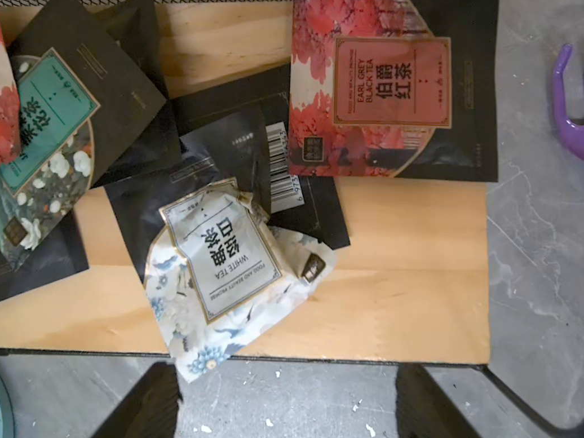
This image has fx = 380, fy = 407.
To get the red tea bag @ (388, 89) out of the picture by the longest sideways route, do I slide it right or left? Return JSON.
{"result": "left"}
If a printed copy of the photo were rotated by 180 degrees twice, where would the red tea bag @ (388, 89) be, right or left? Return JSON.
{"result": "right"}
